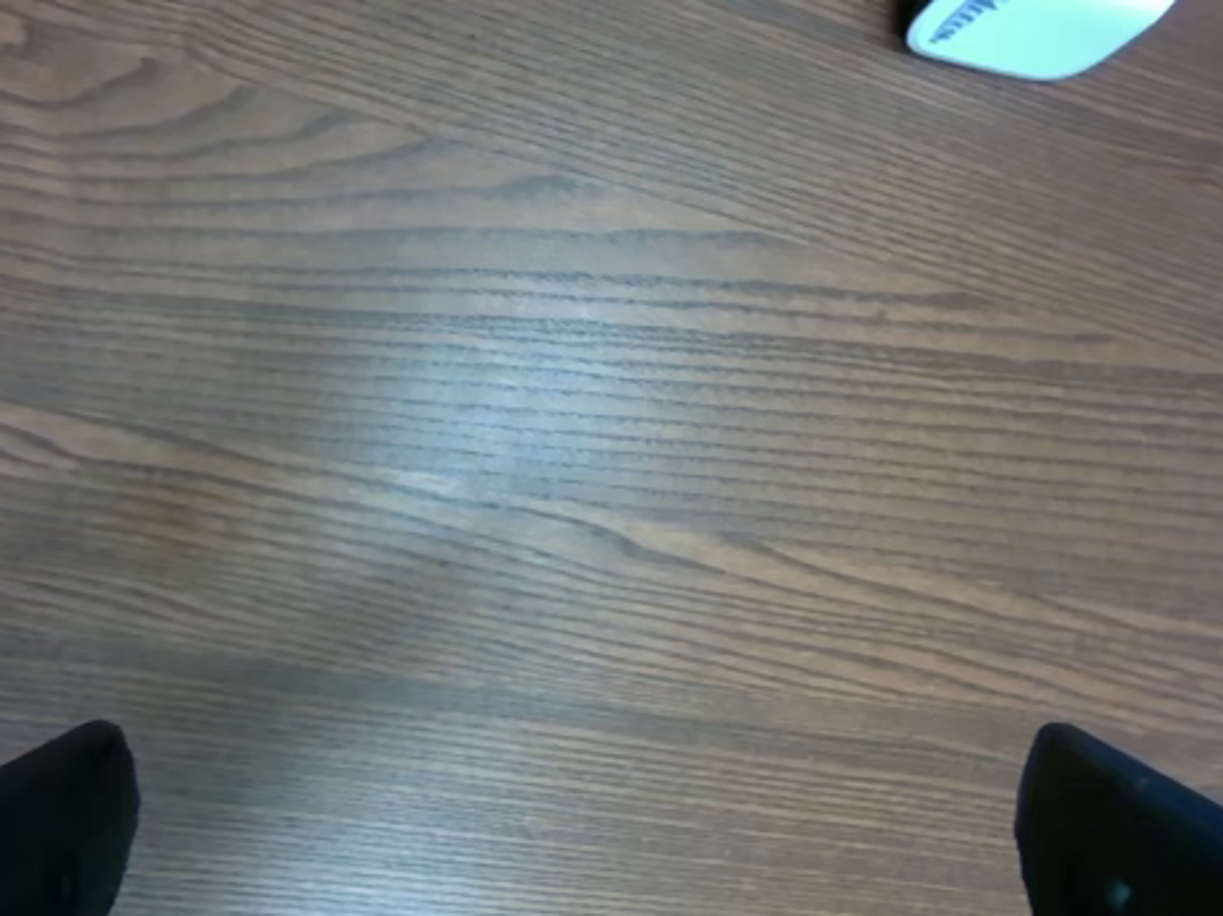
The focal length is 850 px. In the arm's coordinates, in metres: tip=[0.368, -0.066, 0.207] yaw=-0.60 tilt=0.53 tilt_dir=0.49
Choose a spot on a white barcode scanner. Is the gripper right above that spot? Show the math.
White barcode scanner: at (1041, 40)
Spot straight below the gripper: (400, 568)
Offset right in the picture ≈ 0.242 m
Offset up in the picture ≈ 0.206 m
Picture right, in the arm's axes = (cos(yaw), sin(yaw)) = (cos(-0.60), sin(-0.60)) = (0.825, -0.565)
Picture up, in the arm's axes = (-sin(yaw), cos(yaw)) = (0.565, 0.825)
Move = offset right × picture right + offset up × picture up = 0.242 × (0.825, -0.565) + 0.206 × (0.565, 0.825) = (0.316, 0.033) m
New position = tip + move = (0.368, -0.066) + (0.316, 0.033) = (0.684, -0.033) m
Length of the move = √(0.316² + 0.033²) = 0.318 m
Lined up (within 0.02 m)? 0.318 ≥ 0.02, so no
